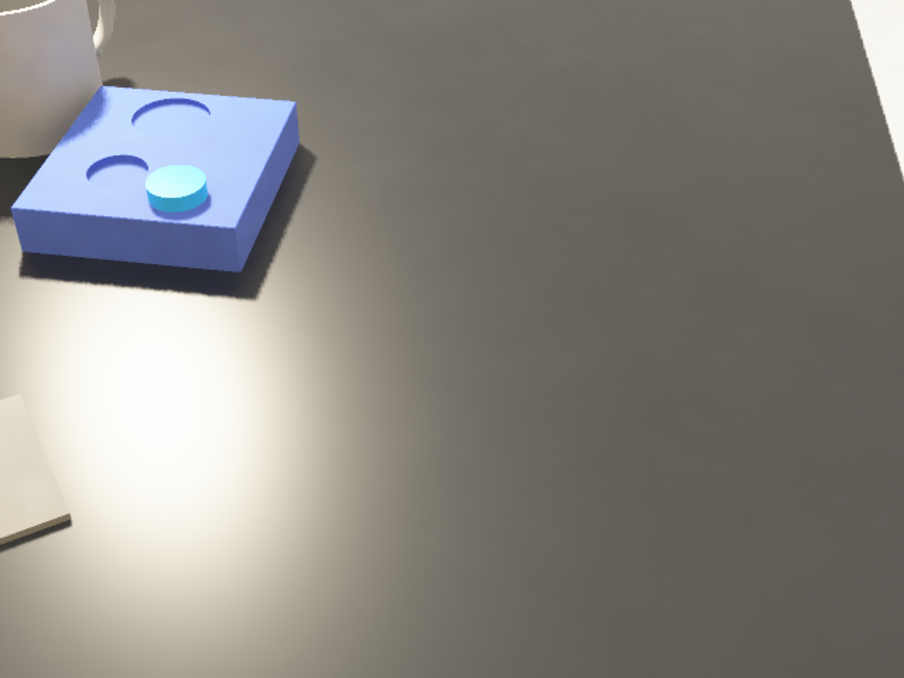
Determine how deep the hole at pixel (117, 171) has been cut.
approximately 0.5 centimetres
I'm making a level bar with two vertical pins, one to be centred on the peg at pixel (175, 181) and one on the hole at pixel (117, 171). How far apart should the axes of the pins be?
approximately 4.4 centimetres
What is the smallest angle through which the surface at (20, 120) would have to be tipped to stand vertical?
approximately 0°
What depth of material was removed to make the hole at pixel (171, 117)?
approximately 0.4 centimetres
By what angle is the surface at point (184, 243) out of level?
approximately 90°
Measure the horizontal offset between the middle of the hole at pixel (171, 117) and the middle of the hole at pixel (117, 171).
approximately 6.1 centimetres
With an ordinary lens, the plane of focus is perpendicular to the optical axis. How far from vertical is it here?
approximately 40°
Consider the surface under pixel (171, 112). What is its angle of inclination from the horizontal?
approximately 0°
